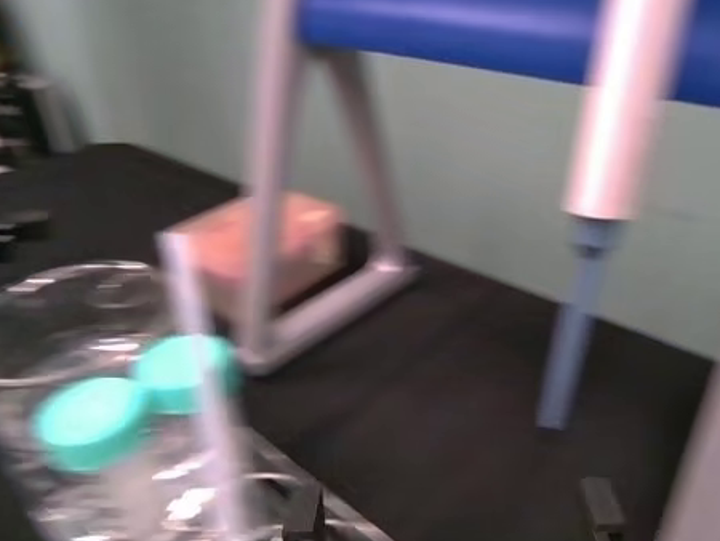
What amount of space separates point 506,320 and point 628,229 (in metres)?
0.32

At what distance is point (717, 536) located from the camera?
24.2cm

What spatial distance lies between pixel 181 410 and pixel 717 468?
8.27 inches

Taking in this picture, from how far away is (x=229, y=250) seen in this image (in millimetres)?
469

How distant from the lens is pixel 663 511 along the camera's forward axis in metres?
0.31

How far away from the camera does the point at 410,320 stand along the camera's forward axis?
0.47 meters

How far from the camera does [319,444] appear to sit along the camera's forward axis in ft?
1.22

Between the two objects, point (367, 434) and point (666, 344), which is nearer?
point (367, 434)

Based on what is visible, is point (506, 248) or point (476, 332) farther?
point (506, 248)

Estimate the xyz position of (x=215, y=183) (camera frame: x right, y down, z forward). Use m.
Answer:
(-0.160, -0.097, 0.721)

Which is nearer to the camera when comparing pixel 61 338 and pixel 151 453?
pixel 151 453

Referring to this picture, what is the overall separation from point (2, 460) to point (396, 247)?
29.1cm

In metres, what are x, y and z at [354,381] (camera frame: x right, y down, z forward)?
(-0.003, 0.073, 0.415)

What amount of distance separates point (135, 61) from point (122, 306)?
1.13 metres

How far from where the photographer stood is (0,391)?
9.92 inches

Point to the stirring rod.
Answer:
(210, 388)

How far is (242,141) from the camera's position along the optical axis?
1.17 meters

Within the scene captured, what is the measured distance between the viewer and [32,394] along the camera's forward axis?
0.823 ft
